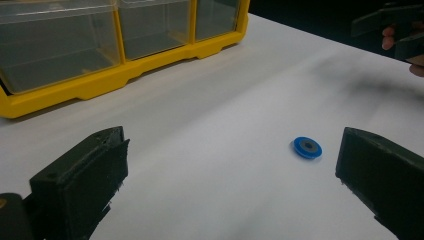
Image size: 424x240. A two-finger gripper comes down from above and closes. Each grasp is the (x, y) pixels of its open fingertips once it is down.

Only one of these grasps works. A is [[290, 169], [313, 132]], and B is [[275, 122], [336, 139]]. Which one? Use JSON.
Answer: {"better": "A", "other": "misses"}

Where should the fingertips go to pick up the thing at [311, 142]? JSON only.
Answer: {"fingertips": [[283, 138], [328, 163]]}

